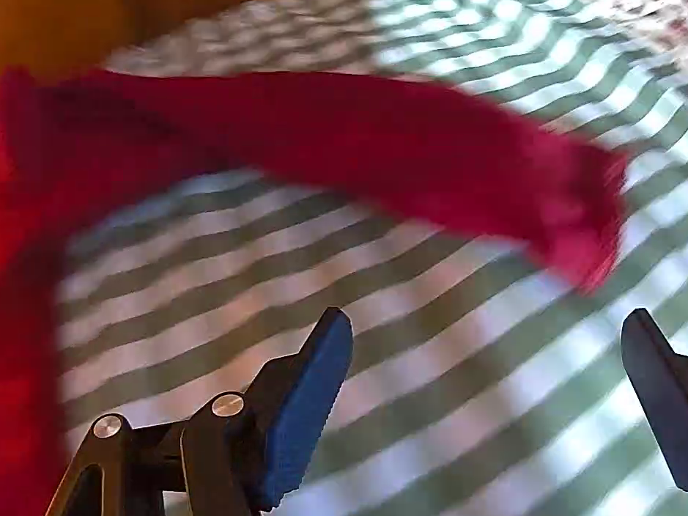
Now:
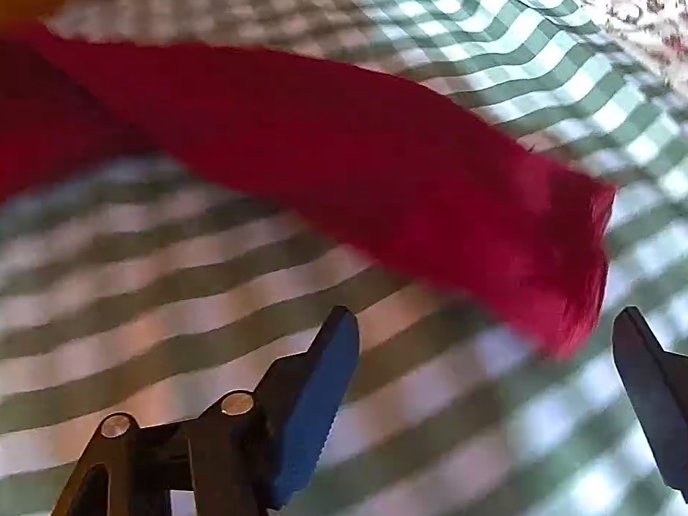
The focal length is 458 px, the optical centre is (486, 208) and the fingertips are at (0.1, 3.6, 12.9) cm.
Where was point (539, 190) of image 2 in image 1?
[560, 165]
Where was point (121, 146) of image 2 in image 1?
[197, 164]
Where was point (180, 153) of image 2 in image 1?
[254, 164]
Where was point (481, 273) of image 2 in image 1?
[517, 233]
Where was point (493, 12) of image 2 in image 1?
[507, 19]
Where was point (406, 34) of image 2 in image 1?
[433, 47]
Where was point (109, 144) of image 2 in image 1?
[185, 165]
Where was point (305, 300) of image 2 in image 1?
[377, 269]
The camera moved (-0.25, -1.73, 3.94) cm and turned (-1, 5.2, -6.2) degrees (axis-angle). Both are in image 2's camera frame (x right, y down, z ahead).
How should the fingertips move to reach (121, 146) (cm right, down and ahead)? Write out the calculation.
Same point in image 1: (197, 164)
Lens distortion: too large to triangulate
Depth by eye ≈ 17.1 cm
Right of the camera ≈ -18.0 cm
Down from the camera ≈ -3.1 cm
Offset = (right, down, depth) - fingertips = (-18.0, -3.1, 17.1) - (0.1, 3.6, 12.9) = (-18.1, -6.7, 4.2) cm
Between the fingers? no
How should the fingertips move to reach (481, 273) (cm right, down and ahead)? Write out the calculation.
Same point in image 1: (517, 233)
Lens distortion: small
Corrected for the turn = (517, 233) rotated by (1, -5.2, 6.2) degrees = (473, 226)
Parallax in y = 226 - 273 = -47 px
Pixels from centre = 226 - 208 = 18 px
Depth = (focal length × move down - pixels from centre × move ahead) / parallax = (458 × (-1.73) - 18 × 3.94) / (-47) = (-792.34 - 70.92) / (-47) = -863.26 / (-47) = 18.4 cm
Right of the camera = (x - centre x) × depth / focal length = (481 - 486) × 18.4 / 458 = -0.2 cm
Down from the camera = (y - centre y) × depth / focal length = (273 - 208) × 18.4 / 458 = 2.6 cm
Offset = (right, down, depth) - fingertips = (-0.2, 2.6, 18.4) - (0.1, 3.6, 12.9) = (-0.3, -1.0, 5.5) cm
Between the fingers? no
